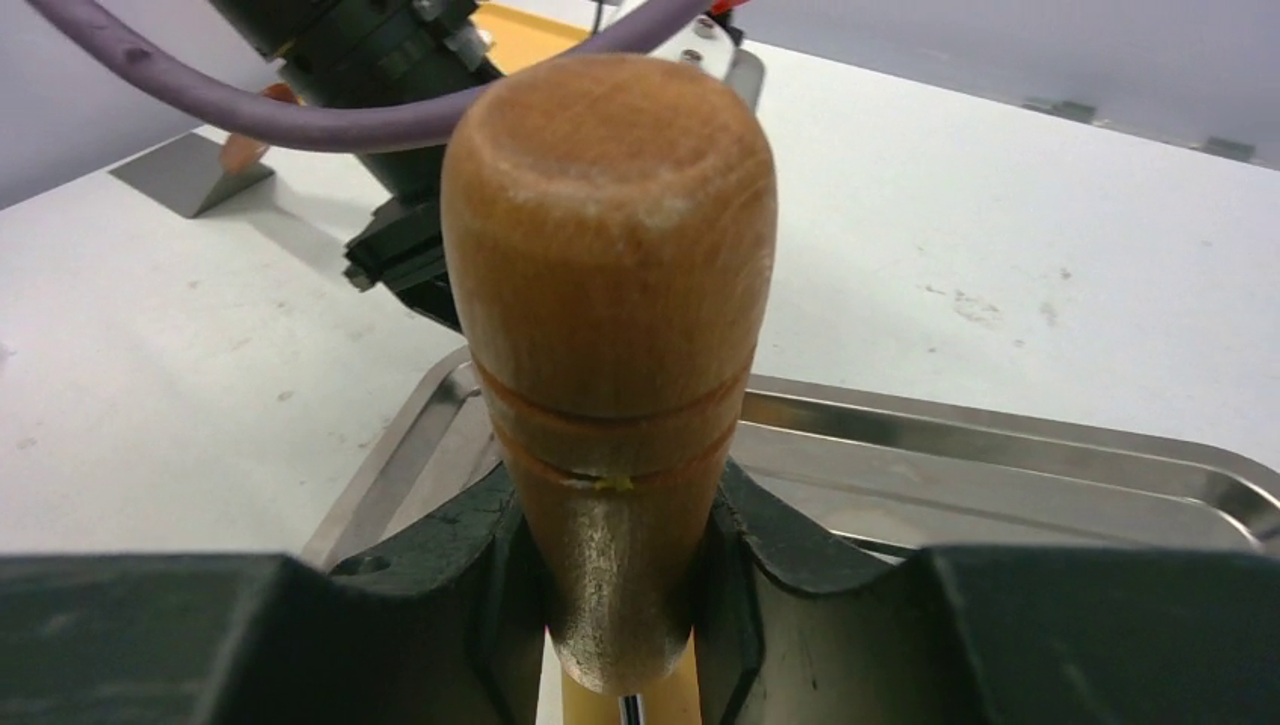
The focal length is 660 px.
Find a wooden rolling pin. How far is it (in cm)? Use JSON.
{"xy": [610, 192], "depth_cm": 5.5}
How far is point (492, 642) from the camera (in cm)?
7.8
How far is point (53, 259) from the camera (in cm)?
43.3
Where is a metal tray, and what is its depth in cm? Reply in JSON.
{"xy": [913, 475], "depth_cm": 25.7}
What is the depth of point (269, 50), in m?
0.193
